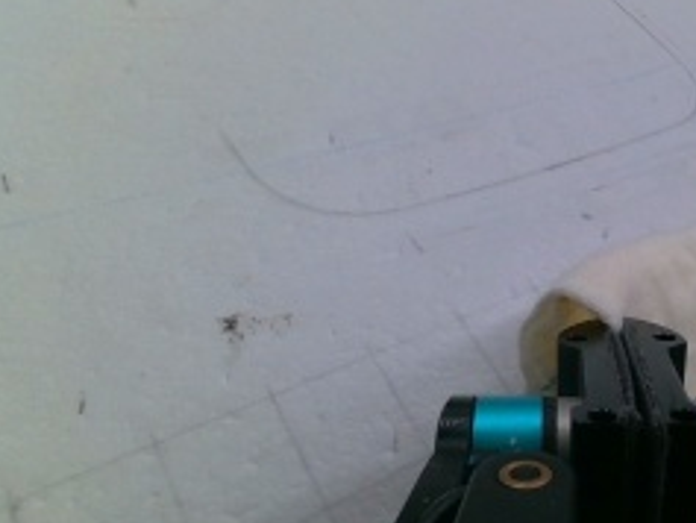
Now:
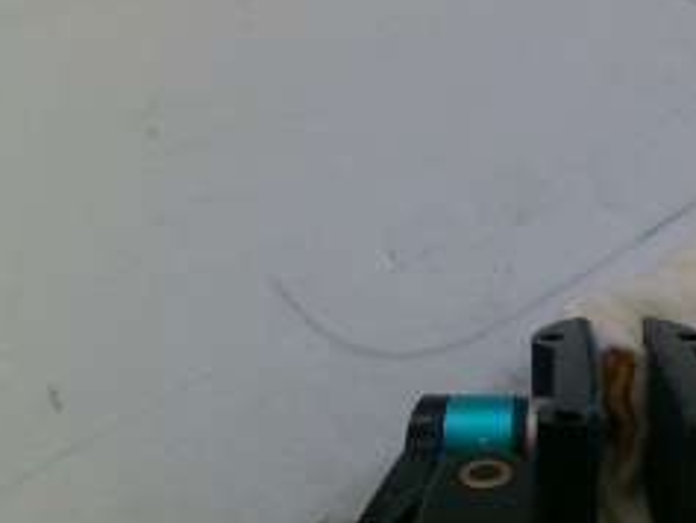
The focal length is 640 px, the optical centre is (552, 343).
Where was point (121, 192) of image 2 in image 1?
[95, 41]
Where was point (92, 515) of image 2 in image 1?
[27, 275]
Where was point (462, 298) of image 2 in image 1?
[386, 181]
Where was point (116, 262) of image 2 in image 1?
[80, 93]
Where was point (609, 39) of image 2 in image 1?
[550, 23]
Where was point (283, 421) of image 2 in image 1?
[213, 239]
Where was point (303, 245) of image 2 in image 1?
[256, 116]
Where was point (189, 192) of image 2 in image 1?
[159, 55]
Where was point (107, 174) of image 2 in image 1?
[83, 24]
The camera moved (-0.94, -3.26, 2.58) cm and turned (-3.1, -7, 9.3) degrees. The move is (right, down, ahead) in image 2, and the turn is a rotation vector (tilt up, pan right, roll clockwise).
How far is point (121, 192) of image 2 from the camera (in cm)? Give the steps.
In image 1: (95, 41)
Lens distortion: small
Without the rotation = (95, 41) rotated by (3.1, 7, -9.3) degrees = (154, 92)
Parallax in y = 92 - 192 = -100 px
Pixels from centre = 92 - 343 = -251 px
Depth = (focal length * move down - pixels from centre * move ahead) / parallax = (640 * (-3.26) - (-251) * 2.58) / (-100) = (-2086.4 - (-647.58)) / (-100) = -1438.82 / (-100) = 14.4 cm
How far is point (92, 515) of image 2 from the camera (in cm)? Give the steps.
In image 1: (27, 275)
Lens distortion: too large to triangulate
Depth ~ 10.3 cm
